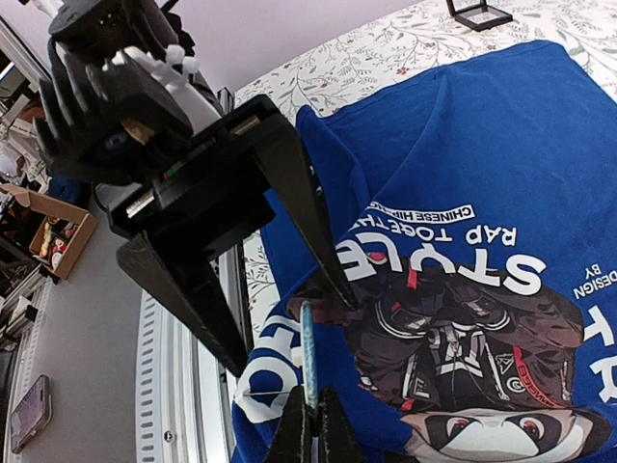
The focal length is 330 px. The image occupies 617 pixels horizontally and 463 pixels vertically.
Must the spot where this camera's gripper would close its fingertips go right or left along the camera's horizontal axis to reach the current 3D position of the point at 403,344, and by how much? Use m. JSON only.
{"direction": "right", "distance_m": 0.053}

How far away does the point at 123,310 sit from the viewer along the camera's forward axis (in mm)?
350

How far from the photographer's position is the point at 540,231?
7.52 inches

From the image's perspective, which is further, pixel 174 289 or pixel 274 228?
pixel 274 228

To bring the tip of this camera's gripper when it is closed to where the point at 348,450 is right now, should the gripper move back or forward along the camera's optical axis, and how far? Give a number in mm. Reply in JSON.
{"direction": "back", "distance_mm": 34}

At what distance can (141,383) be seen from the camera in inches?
10.67

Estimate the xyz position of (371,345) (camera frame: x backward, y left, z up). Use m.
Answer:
(-0.184, -0.036, -0.068)

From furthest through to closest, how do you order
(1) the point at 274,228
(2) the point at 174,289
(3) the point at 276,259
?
(1) the point at 274,228, (3) the point at 276,259, (2) the point at 174,289

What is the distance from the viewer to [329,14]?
0.544 metres

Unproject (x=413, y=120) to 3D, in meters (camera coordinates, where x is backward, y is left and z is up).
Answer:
(-0.313, -0.105, 0.112)

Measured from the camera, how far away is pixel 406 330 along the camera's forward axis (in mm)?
186

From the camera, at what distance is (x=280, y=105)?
1.515 feet

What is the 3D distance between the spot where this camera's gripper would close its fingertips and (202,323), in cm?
6.2

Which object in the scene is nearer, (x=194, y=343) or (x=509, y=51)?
(x=194, y=343)

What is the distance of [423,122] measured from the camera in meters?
0.304

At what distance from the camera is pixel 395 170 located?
0.284 meters

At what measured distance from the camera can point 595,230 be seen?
169mm

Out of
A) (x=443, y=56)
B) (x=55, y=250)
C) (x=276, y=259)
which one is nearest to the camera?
(x=276, y=259)

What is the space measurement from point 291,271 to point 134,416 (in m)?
0.214

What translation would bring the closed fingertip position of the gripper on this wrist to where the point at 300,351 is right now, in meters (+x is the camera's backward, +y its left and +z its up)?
(-0.022, 0.005, 0.008)

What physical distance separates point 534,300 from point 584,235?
6.4 centimetres

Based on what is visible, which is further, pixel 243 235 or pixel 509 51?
pixel 509 51

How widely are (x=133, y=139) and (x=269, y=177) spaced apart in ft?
0.191

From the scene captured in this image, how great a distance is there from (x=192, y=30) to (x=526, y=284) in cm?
65.6

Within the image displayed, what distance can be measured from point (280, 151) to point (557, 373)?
0.186 metres

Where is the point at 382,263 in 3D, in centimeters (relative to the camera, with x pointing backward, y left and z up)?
(-22.0, -4.9, -2.3)

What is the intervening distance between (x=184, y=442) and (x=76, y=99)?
0.261 m
